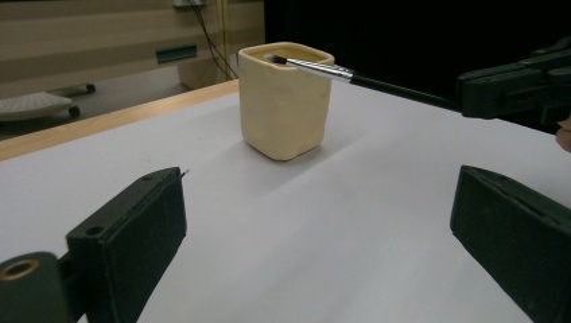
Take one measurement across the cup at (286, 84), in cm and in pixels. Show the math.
Actual size ~ 13.8 cm
Edge pixels: (286, 42), (286, 159)
Size in the image = 159 - 42 = 117 px
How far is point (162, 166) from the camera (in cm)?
31.8
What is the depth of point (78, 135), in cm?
39.5
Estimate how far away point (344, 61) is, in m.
1.42
